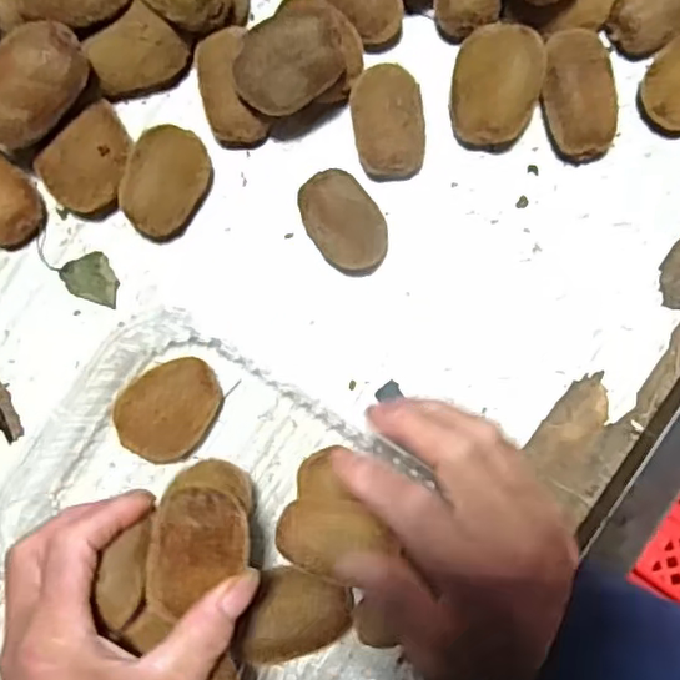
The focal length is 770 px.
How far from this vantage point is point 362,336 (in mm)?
480

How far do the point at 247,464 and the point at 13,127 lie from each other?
0.232 metres

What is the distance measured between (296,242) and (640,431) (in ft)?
0.808

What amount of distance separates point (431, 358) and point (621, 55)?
227mm

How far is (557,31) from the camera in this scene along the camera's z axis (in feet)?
1.506

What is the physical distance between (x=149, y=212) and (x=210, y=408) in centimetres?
11.9

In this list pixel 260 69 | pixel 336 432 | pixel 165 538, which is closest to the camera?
pixel 165 538

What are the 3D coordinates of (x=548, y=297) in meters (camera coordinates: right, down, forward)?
(0.132, -0.026, 0.480)

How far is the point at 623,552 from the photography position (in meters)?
0.439

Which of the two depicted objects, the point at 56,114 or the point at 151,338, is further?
the point at 151,338

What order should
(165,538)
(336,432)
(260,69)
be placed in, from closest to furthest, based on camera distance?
1. (165,538)
2. (260,69)
3. (336,432)

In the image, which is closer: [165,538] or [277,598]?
[165,538]

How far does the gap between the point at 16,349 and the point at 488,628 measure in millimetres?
336

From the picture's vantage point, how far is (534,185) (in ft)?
1.579

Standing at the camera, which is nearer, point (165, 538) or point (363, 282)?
point (165, 538)

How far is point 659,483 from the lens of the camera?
0.441 m

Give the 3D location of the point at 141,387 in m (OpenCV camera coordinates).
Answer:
(-0.114, 0.028, 0.450)

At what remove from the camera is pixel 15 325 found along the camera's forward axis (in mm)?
490

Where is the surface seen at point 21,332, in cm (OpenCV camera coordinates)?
(-19.8, -0.4, 49.0)

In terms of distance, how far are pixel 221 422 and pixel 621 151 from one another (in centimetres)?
30.5

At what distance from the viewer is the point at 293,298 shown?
18.96 inches

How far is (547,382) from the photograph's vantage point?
47.9 centimetres

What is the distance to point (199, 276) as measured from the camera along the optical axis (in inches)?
19.07
